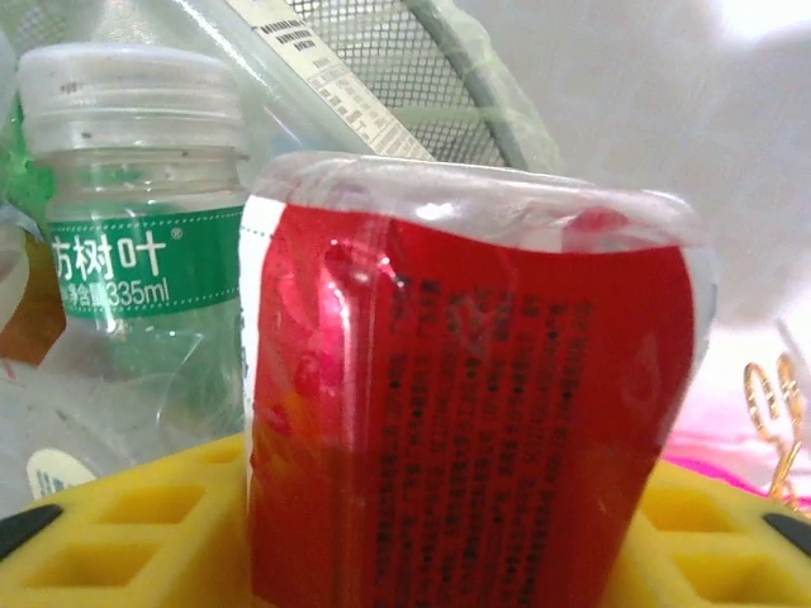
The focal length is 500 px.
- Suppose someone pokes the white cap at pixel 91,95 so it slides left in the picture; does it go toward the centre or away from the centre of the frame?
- away from the centre
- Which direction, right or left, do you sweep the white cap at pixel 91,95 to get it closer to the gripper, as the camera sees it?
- right
